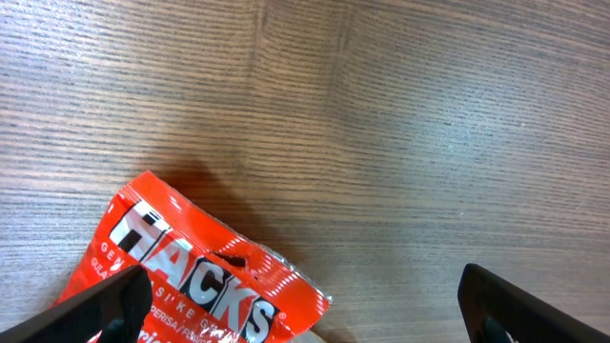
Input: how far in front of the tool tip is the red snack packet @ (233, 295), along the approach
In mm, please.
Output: About 30mm.
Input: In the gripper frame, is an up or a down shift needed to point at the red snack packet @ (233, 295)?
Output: Shift down.
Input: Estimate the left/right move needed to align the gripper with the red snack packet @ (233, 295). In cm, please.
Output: My estimate is 3.1cm left.
